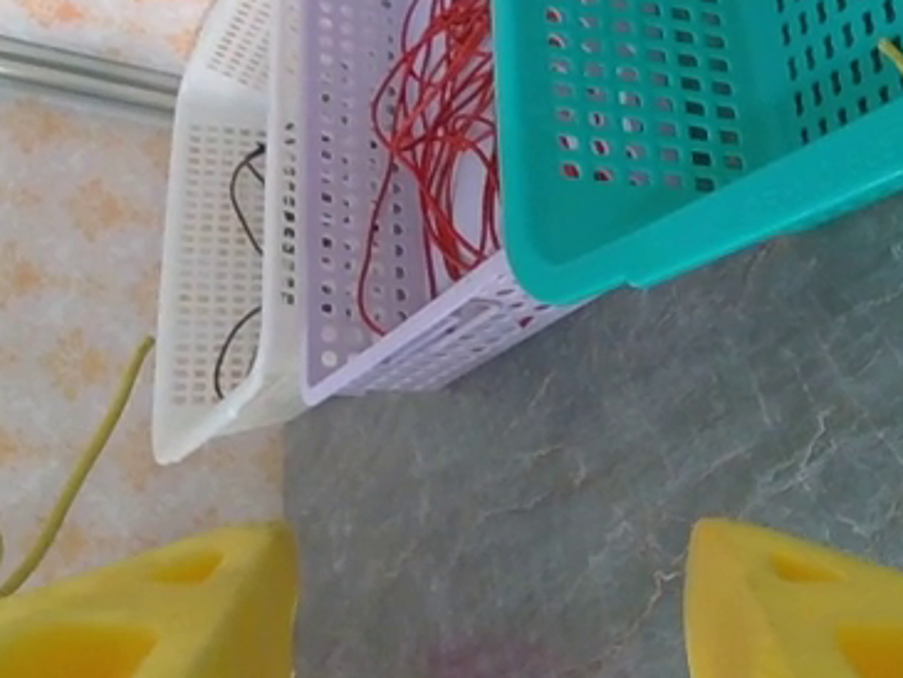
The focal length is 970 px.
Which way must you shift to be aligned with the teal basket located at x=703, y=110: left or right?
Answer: right
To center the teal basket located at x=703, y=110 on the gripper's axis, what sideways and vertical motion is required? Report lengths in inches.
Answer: right 3.2 inches; down 2.3 inches
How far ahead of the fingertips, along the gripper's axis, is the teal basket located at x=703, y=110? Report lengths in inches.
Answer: 11.0 inches
